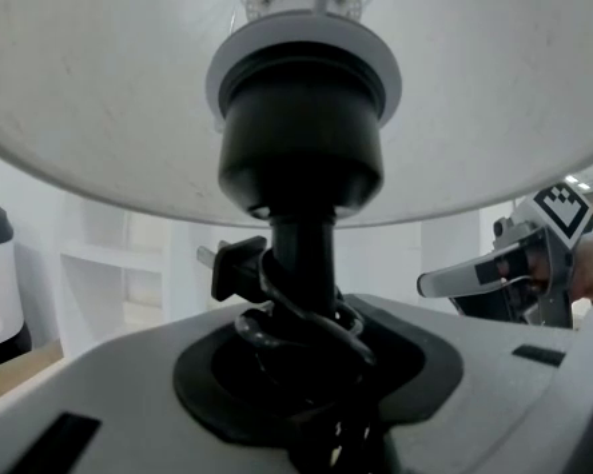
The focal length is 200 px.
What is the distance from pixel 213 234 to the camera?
563mm

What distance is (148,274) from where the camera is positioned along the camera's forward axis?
552 mm

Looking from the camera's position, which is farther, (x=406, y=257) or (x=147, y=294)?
(x=406, y=257)

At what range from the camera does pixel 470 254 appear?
45.3cm

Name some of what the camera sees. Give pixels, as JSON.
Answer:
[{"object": "black stem", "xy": [301, 253]}, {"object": "shade", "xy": [90, 62]}]

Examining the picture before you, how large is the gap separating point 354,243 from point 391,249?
0.141 metres

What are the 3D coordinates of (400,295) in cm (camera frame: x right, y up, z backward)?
(35.2, -21.4, -64.6)

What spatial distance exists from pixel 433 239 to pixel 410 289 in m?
0.193

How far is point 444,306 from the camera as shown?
1.769ft

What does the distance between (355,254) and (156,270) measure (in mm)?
525

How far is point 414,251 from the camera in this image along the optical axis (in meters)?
0.654

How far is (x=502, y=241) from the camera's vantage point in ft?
0.564

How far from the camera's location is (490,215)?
43.4 centimetres

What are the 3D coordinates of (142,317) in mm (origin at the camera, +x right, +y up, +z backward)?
(-469, -258, -540)

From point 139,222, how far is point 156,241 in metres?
0.081

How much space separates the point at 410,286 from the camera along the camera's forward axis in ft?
2.139
